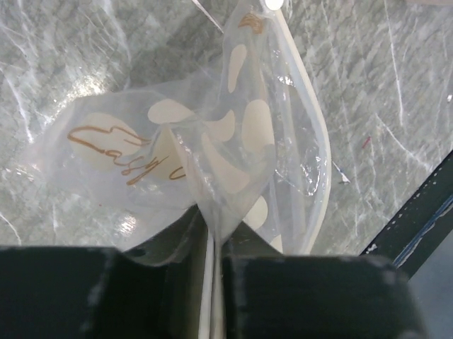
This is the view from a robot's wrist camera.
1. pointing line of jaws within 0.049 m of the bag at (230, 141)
no
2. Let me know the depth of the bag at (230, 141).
0.270 m
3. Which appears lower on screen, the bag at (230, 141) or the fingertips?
the fingertips
